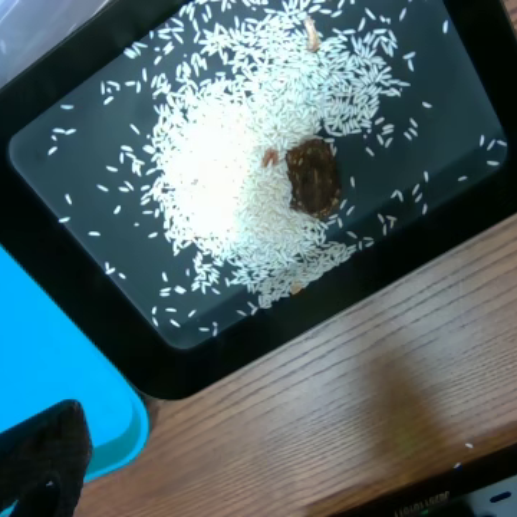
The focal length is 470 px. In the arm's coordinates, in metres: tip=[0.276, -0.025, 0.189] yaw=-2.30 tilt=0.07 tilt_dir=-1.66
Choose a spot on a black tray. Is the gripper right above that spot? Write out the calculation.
Black tray: pixel (171, 359)
Where the gripper would land: (293, 197)
Offset right in the image ≈ -0.081 m
Offset up in the image ≈ -0.112 m
Image right, in the arm's axes = (cos(yaw), sin(yaw)) = (cos(-2.30), sin(-2.30)) = (-0.666, -0.746)
Image up, in the arm's axes = (-sin(yaw), cos(yaw)) = (0.746, -0.666)
Move = offset right × image right + offset up × image up = -0.081 × (-0.666, -0.746) + (-0.112) × (0.746, -0.666) = (-0.030, 0.135) m
Goal = tip + move = (0.276, -0.025) + (-0.030, 0.135) = (0.246, 0.110) m
Distance to move = √((-0.030)² + 0.135²) = 0.138 m
Lined up (within 0.02 m)? 0.138 ≥ 0.02, so no
